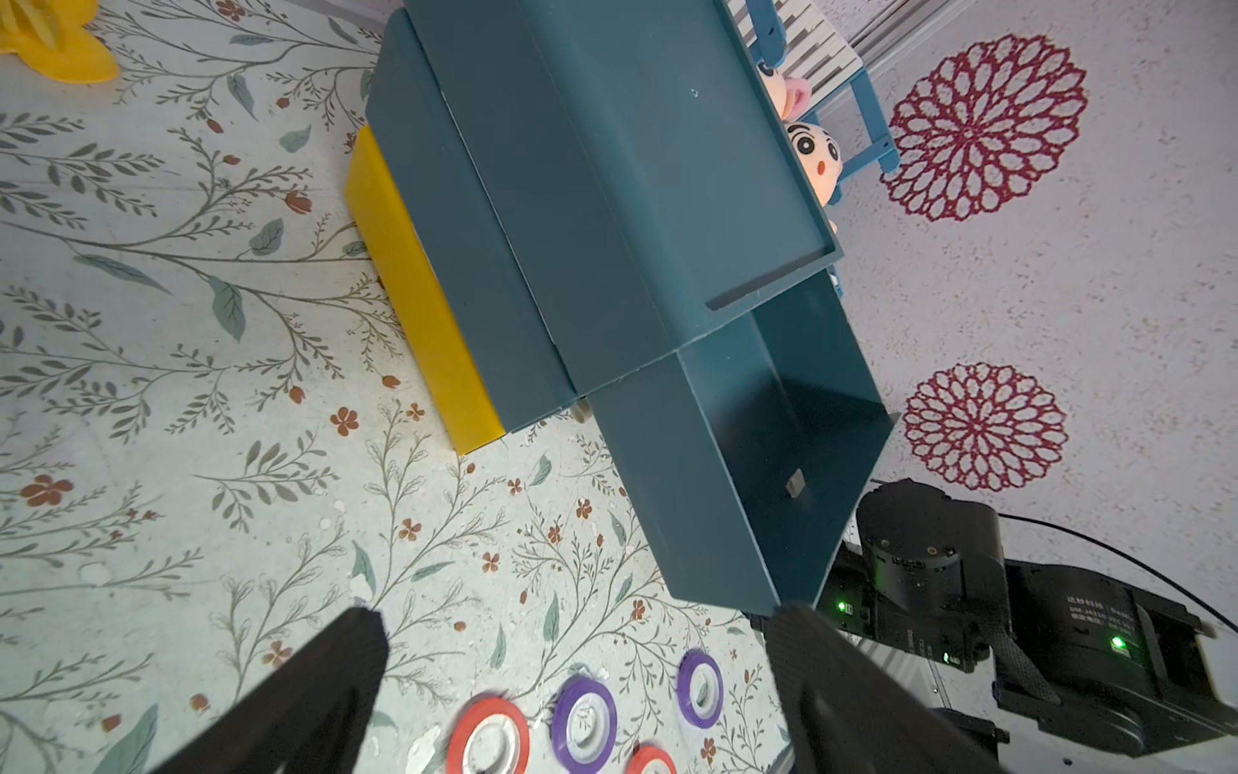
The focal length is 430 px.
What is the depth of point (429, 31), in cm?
19.6
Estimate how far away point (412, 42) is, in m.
0.207
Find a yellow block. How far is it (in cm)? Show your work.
Position in the image: (427, 320)
Endpoints: (353, 153), (482, 445)
Size in pixels = sqrt((482 - 353)^2 + (445 - 153)^2) = 319 px
Physical size: about 19.3 cm
Depth = focal length * physical size / size in pixels = 430 * 19.3 / 319 = 26.0 cm
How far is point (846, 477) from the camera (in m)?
0.233
